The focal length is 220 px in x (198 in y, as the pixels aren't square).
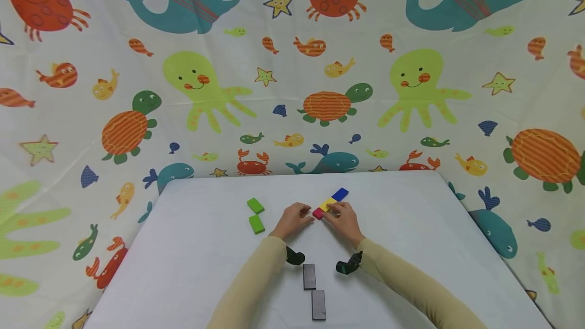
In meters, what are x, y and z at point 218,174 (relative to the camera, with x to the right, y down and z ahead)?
(-0.295, 0.043, 0.867)

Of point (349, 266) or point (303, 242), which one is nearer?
point (349, 266)

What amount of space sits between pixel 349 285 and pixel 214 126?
0.65m

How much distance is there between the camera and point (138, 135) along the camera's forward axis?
2.107 feet

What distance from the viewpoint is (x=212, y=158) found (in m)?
0.81

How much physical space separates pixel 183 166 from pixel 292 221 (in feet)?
1.63

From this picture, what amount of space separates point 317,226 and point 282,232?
0.14m

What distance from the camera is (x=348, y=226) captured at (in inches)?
22.42

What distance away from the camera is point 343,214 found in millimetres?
600

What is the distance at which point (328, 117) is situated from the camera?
71.3cm

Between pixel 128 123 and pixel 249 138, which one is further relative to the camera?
pixel 249 138

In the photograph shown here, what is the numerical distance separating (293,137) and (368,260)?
19.07 inches

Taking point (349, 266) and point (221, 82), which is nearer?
point (349, 266)

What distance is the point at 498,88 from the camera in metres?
0.53

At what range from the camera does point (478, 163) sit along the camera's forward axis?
612 mm

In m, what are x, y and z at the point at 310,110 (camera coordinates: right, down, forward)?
(0.060, -0.194, 0.701)

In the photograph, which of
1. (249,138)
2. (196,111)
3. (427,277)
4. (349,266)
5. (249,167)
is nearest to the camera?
(427,277)

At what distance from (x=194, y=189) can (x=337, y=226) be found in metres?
0.52

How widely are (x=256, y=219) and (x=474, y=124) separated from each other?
2.319ft

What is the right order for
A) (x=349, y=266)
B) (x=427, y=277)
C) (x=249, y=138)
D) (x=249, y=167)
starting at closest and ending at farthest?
(x=427, y=277) < (x=349, y=266) < (x=249, y=138) < (x=249, y=167)

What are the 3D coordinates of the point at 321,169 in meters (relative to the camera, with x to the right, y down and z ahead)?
(0.118, 0.025, 0.869)

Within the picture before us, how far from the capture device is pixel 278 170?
2.909 feet

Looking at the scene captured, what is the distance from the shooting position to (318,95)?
0.67m
